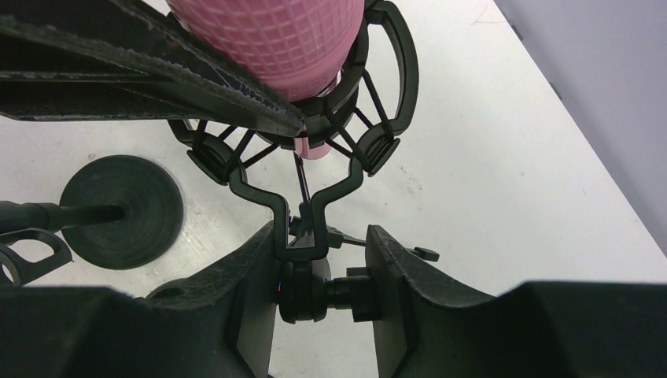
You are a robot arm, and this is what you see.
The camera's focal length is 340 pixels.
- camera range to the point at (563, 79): 40cm
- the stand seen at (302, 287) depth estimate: 12cm
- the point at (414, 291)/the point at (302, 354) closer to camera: the point at (414, 291)
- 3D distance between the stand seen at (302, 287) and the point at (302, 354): 29cm
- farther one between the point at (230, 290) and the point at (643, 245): the point at (643, 245)
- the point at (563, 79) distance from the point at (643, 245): 23cm
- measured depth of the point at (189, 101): 9cm
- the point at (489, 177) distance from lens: 39cm
